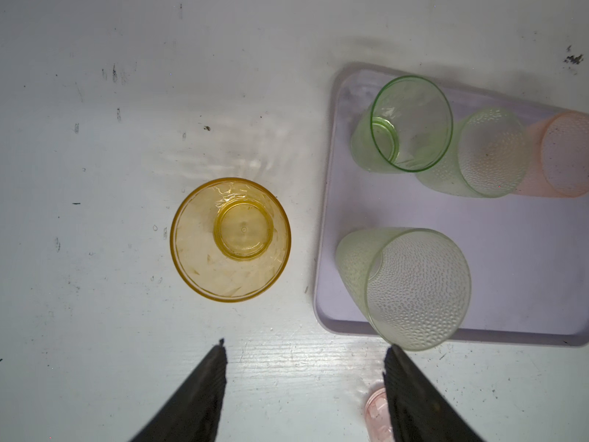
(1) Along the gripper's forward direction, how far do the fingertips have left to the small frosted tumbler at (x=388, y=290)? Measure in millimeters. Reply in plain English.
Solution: Projected onto the approach axis, the distance from the fingertips to the small frosted tumbler at (x=388, y=290) comes to 69mm.
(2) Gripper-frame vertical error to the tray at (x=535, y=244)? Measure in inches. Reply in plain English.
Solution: The TCP, moving up or down in the gripper's frame to center on the tray at (x=535, y=244), needs to go 3.3in down.
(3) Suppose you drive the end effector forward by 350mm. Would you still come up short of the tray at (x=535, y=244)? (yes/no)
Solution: no
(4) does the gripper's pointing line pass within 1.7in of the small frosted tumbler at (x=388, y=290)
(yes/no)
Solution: no
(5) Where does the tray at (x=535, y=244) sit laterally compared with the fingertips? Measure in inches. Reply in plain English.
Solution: I need to move sideways to line up with the tray at (x=535, y=244), and the move is 11.7in to the right.
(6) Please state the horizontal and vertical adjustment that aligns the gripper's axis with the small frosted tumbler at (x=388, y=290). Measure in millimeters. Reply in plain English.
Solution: To center the small frosted tumbler at (x=388, y=290) on the tool axis, the gripper moves 59mm to the right and 32mm down.
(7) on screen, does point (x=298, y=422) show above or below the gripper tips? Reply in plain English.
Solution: In the image, point (x=298, y=422) is below the gripper tips.
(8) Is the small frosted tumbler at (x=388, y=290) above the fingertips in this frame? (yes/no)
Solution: Yes.
